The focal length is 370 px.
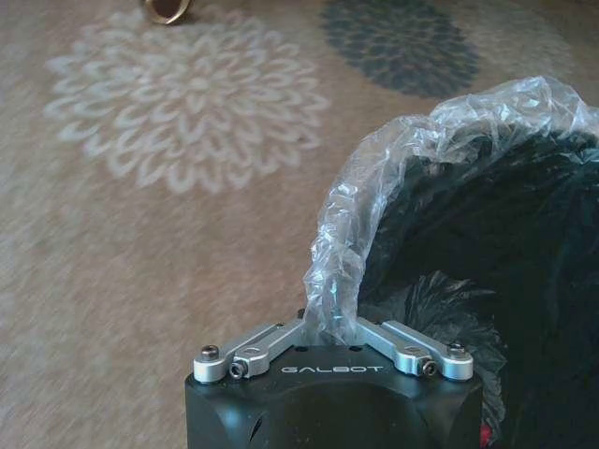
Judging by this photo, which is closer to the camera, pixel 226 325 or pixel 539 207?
pixel 539 207

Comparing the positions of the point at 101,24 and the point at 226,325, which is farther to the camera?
the point at 101,24

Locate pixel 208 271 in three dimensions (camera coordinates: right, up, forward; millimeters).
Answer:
(-122, -55, 481)

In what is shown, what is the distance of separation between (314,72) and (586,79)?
0.72 metres

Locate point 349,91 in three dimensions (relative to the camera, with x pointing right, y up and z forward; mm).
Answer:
(92, 265, 703)

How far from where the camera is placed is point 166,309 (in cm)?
44.8

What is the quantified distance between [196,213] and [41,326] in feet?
0.73

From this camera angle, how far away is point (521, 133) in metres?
0.18

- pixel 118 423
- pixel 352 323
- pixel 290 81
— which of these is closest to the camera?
pixel 352 323

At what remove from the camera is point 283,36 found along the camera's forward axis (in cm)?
73.5

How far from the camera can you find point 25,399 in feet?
1.24

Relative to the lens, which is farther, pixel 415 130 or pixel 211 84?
pixel 211 84

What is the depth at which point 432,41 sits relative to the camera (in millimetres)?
843

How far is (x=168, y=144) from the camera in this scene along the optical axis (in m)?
0.56

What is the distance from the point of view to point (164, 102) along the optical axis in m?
0.59

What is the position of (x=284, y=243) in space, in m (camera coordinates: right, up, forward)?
(-0.023, -0.020, 0.524)

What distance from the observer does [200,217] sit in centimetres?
51.4

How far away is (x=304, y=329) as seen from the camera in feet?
0.55

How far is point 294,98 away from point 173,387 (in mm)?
501

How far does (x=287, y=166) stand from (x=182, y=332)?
29.5 cm

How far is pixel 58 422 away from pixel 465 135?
45.3cm

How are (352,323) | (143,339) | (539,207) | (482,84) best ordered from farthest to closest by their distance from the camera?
(482,84) → (143,339) → (539,207) → (352,323)

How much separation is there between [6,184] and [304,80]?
0.50 metres
